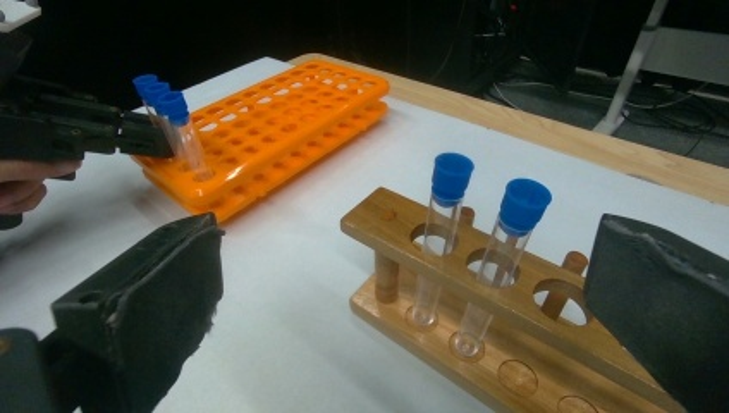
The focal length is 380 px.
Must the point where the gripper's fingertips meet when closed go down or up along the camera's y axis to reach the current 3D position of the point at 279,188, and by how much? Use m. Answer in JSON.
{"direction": "up", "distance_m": 0.023}

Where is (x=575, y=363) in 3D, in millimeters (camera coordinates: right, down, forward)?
(113, 85, 199)

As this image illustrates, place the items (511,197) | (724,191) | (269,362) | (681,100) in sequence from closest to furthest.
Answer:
1. (511,197)
2. (269,362)
3. (724,191)
4. (681,100)

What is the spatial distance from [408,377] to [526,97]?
1861 millimetres

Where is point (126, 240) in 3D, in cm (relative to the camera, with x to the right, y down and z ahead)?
(-19.9, 2.9, 31.2)

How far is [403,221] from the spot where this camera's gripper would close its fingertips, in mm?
77

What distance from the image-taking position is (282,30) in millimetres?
1446

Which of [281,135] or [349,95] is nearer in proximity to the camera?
[281,135]

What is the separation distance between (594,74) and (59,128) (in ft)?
7.370

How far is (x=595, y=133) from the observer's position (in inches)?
16.83

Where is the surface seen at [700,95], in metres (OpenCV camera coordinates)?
(1.462, -0.480, 1.612)

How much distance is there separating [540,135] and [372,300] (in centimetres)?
31.4

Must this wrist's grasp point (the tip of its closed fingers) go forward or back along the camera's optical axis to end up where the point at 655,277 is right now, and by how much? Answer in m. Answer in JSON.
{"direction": "back", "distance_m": 0.043}

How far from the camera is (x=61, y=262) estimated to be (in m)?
0.297

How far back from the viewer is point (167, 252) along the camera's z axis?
6.8cm

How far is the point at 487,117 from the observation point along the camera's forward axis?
1.542 ft

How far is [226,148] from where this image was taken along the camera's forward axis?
1.054 ft

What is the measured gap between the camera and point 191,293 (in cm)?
7.3

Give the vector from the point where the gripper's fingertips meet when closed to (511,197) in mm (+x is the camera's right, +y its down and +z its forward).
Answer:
(46, -10, 25)

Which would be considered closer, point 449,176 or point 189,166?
point 449,176

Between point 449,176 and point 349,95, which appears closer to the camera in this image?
point 449,176

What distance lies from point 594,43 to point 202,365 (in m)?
2.200

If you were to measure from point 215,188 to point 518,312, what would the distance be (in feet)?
0.754

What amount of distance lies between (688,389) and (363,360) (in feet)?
0.588

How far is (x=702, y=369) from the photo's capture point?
0.062 meters

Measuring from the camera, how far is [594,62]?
186.4cm

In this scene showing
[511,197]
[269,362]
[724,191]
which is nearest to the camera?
[511,197]
